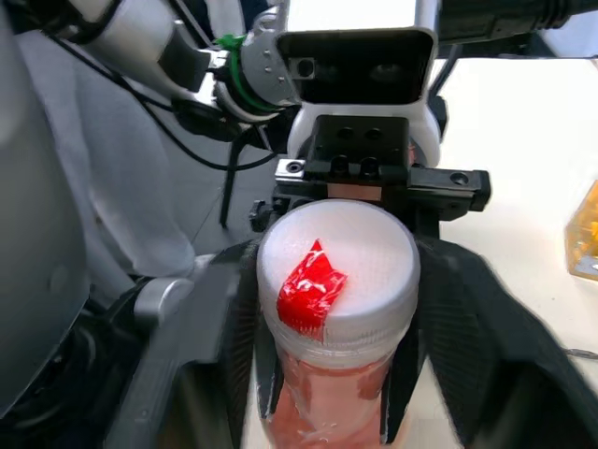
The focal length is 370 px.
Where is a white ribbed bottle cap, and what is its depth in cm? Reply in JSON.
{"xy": [368, 245], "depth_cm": 8.7}
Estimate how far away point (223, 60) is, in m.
0.285
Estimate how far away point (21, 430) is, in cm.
29.3
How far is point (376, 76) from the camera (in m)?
0.105
